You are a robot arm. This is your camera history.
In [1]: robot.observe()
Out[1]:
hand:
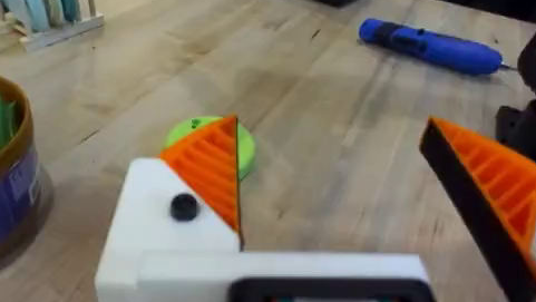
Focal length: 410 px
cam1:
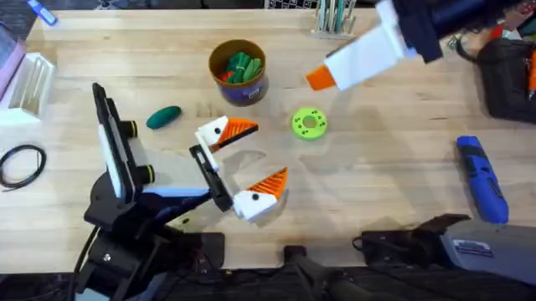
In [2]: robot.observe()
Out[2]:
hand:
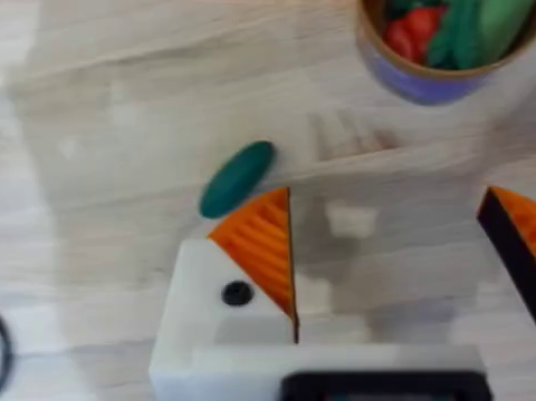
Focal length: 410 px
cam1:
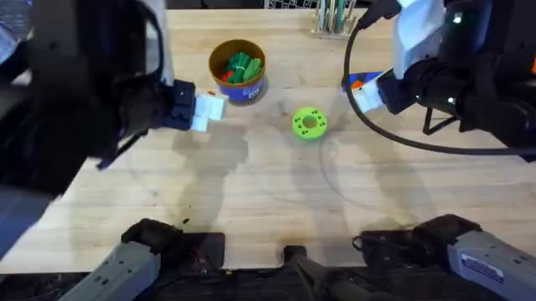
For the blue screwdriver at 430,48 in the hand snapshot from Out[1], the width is five centimetres.
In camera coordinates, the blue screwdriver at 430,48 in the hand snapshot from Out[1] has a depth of sixty-one centimetres.
